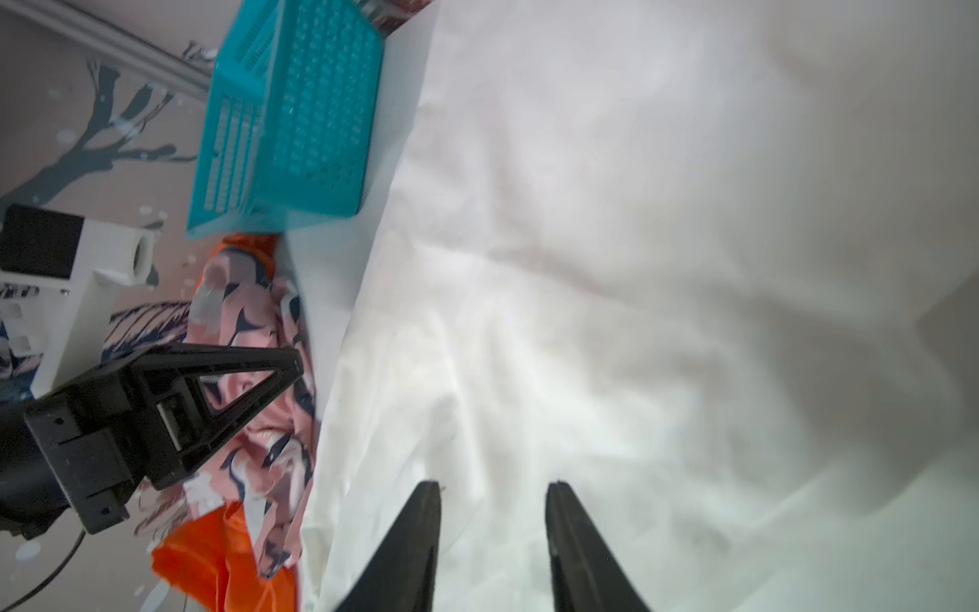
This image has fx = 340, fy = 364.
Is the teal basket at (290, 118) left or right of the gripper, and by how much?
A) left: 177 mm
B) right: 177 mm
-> A
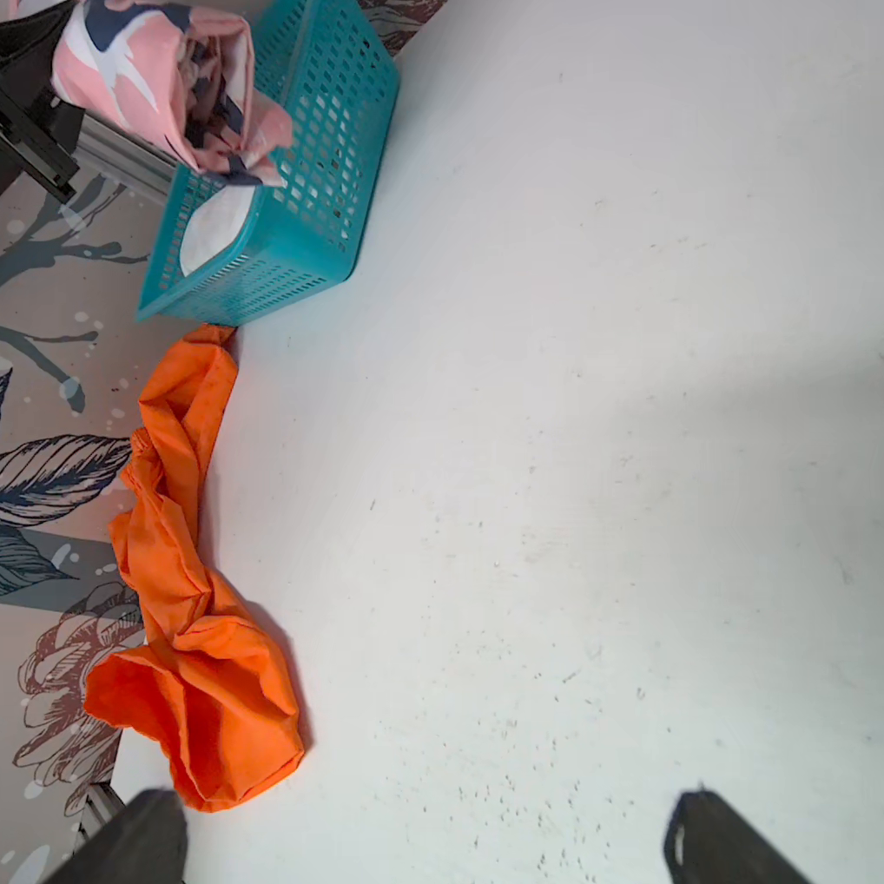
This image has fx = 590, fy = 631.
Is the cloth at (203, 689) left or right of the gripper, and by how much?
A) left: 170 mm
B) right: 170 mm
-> A
